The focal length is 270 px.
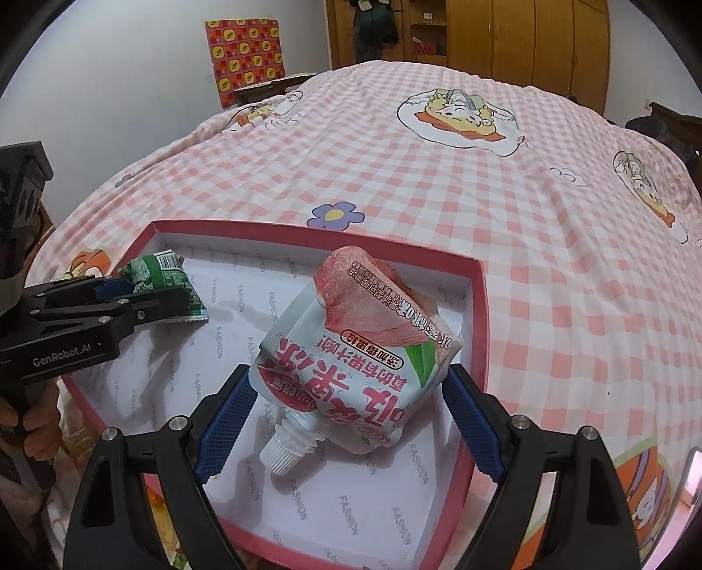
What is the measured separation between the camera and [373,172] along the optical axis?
0.303 meters

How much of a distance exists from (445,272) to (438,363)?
7.1cm

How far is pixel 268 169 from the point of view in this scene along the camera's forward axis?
316 mm

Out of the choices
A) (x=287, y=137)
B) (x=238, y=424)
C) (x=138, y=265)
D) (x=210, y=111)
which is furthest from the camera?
(x=210, y=111)

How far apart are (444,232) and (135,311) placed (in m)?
0.235

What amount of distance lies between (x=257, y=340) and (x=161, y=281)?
77 millimetres

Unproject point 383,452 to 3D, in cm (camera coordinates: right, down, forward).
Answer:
(1.6, 7.9, 11.8)

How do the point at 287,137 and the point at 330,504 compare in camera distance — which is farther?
the point at 287,137

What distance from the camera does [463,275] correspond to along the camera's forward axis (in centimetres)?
15.2

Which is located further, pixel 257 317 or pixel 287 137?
pixel 287 137

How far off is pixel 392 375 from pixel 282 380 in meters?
0.042

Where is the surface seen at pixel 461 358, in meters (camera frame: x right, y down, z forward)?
(0.062, 0.037, 0.142)

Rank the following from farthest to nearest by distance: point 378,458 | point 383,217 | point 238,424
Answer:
point 383,217 > point 378,458 > point 238,424

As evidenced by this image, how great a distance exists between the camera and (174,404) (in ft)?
0.448

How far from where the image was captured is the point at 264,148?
375 mm

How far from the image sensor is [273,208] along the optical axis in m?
0.250

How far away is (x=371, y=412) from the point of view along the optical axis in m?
0.095

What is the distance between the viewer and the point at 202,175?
35.1cm

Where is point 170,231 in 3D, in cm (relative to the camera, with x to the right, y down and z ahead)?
(-16.8, -5.9, 20.4)

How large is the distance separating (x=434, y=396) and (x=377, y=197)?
201 mm

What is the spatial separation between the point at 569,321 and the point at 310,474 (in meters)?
0.188

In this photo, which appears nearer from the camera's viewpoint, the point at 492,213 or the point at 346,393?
the point at 346,393

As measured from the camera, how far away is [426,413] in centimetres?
12.7
